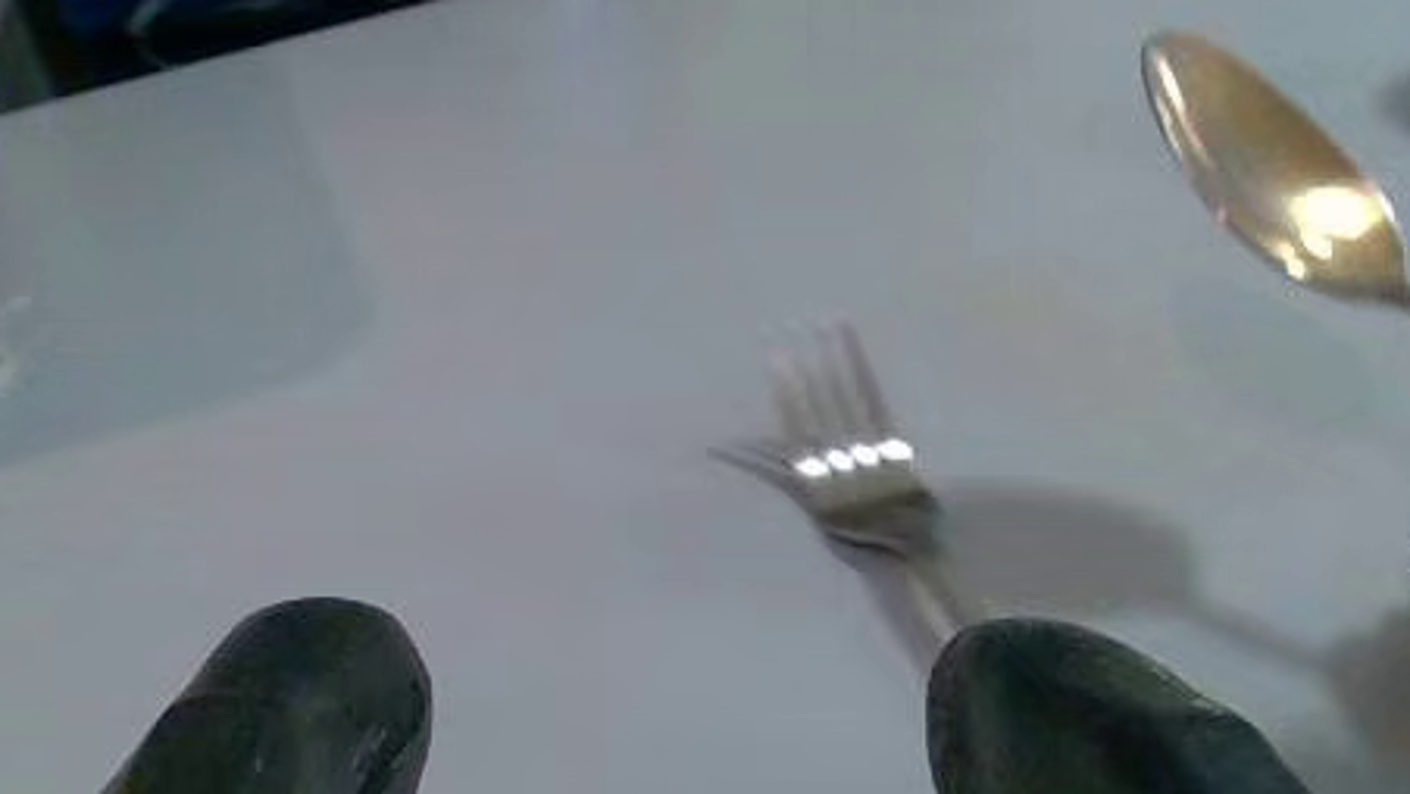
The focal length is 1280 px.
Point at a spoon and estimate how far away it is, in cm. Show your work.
Location: (1261, 164)
Endpoints: (1298, 280), (1384, 194)
Apparent size = sqrt((1384 - 1298)^2 + (280 - 194)^2) = 122 px
Actual size: about 2.1 cm
Distance from the camera = focal length * actual size / apparent size = 1280 * 2.1 / 122 = 22.0 cm
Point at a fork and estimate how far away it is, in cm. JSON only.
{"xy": [839, 454], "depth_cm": 29.2}
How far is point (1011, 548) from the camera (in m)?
0.262
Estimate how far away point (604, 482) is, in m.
0.303
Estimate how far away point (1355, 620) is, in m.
0.234
